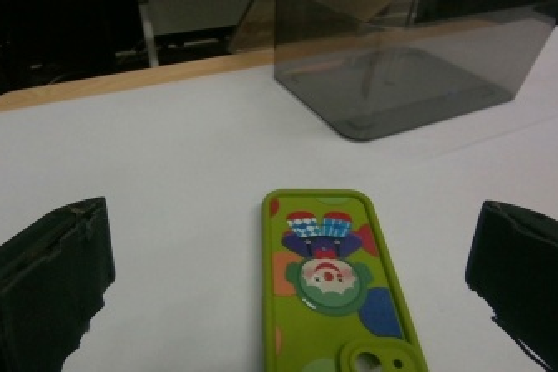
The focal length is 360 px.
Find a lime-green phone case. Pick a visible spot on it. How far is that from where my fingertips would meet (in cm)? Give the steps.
Where the fingertips would meet: at (286, 223), depth ≈ 11.4 cm
Lime-green phone case: at (342, 344), depth ≈ 17.4 cm
Forward = object depth - fingertip depth = 17.4 - 11.4 = 6.0 cm
Right of the fingertips ≈ 3.3 cm
Down from the fingertips ≈ 6.3 cm
Distance = √(forward² + right² + down²) = √(6.0² + 3.3² + 6.3²) = 9.3 cm
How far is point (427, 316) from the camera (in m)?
0.198
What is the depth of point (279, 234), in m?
0.226
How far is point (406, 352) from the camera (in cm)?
17.1
